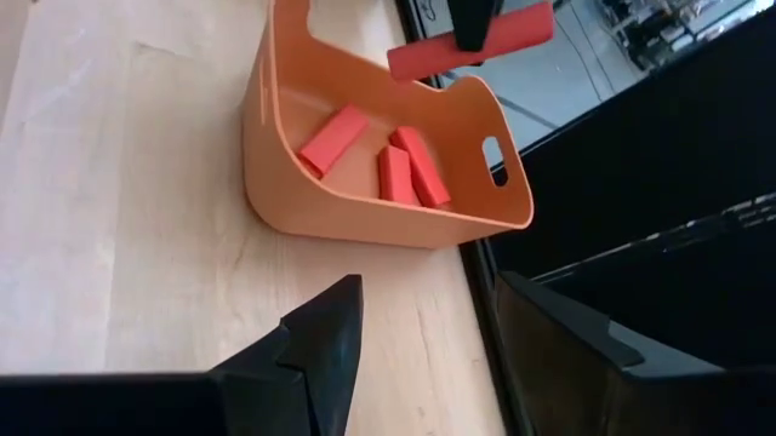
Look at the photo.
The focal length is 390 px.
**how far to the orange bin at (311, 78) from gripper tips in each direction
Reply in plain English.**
Head 0.070 m left, 0.052 m up and 0.212 m forward.

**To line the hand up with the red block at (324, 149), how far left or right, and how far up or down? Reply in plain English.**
Correction is 0.058 m left and 0.005 m up.

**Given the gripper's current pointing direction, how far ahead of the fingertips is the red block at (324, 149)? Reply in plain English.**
Close to 0.181 m.

